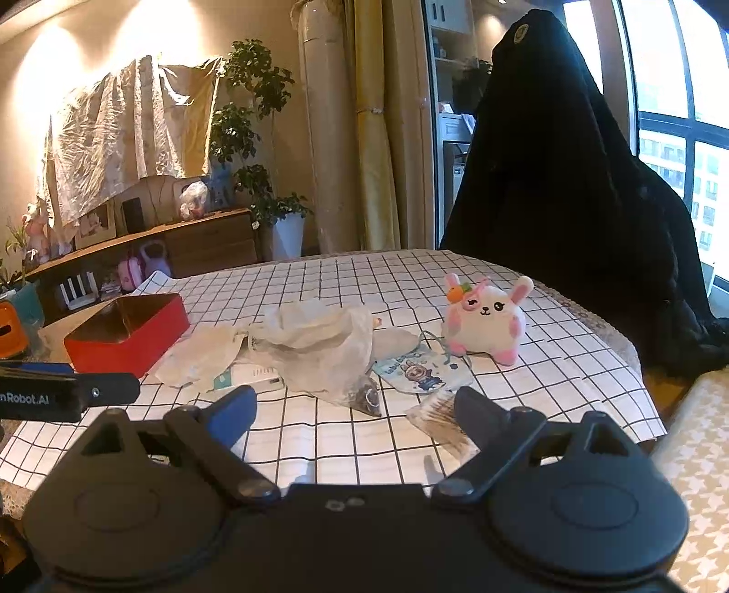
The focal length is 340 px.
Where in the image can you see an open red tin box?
(127, 330)

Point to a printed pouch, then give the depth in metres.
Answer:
(414,372), 0.403 metres

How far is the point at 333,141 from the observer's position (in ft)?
5.724

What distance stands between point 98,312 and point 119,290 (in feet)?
4.821

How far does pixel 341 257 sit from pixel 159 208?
1684 mm

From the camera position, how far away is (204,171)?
1.772 m

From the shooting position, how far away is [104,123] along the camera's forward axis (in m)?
1.364

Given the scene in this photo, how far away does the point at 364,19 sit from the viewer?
4.240 feet

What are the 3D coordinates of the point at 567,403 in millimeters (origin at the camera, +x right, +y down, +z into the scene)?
(237, 105, 322)

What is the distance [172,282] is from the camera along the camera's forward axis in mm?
802

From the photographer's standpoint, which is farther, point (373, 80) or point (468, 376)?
point (373, 80)

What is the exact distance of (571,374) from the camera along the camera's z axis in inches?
14.34

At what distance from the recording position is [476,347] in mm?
411

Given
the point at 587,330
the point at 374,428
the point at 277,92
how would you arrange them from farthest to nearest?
the point at 277,92
the point at 587,330
the point at 374,428

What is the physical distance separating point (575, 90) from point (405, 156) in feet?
3.888

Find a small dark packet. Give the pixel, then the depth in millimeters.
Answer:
[367,397], 360 millimeters

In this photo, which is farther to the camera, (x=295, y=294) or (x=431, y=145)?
(x=431, y=145)

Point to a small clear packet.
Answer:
(439, 418)

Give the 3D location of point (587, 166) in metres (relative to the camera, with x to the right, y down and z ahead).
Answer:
(0.531, -0.335, 0.601)

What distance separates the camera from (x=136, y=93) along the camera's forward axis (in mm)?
1372

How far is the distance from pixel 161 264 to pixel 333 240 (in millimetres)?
1052
